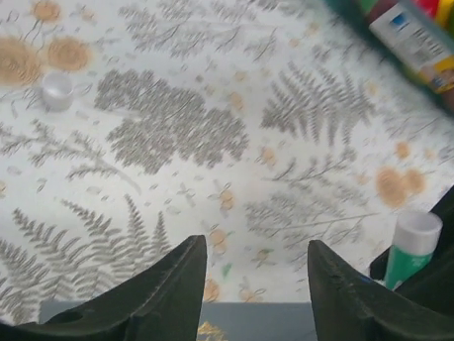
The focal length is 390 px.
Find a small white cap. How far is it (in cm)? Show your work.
Position in the image: (56, 85)
Edges: (57, 71), (57, 110)
Size in pixels = 110 - 71 = 39 px
Actual size ≈ 2.7 cm
Distance from the camera = focal length · actual size / size in pixels = 390 · 2.7 / 39 = 27.0 cm
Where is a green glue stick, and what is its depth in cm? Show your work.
Position in the image: (417, 231)
Edges: (405, 280), (422, 211)
Size in pixels = √((422 - 405)² + (280 - 211)²) = 71 px
Actual size ≈ 3.4 cm
Distance from the camera = focal length · actual size / size in pixels = 390 · 3.4 / 71 = 18.7 cm
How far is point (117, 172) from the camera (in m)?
0.29
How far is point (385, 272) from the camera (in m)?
0.20
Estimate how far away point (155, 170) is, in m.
0.31
